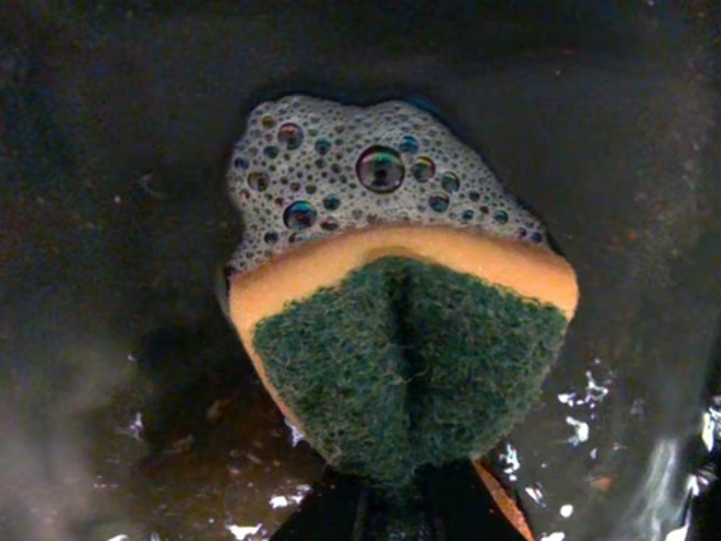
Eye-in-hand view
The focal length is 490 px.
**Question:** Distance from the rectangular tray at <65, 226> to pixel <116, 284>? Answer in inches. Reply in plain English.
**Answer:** Somewhere around 0.5 inches.

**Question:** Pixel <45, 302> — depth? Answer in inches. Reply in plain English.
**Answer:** 3.4 inches from the camera.

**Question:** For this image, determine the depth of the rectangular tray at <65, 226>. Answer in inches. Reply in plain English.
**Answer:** Somewhere near 3.2 inches.

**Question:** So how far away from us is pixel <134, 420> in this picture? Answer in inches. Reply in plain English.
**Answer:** 3.5 inches from the camera.

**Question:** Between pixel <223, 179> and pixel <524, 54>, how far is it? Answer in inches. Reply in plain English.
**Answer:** About 2.2 inches apart.

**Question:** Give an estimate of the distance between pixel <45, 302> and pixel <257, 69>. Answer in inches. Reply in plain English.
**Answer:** It comes to 2.1 inches.

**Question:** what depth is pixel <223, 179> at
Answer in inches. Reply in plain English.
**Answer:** 3.2 inches or so.

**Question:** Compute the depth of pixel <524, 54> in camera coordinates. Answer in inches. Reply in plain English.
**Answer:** Somewhere near 3.2 inches.

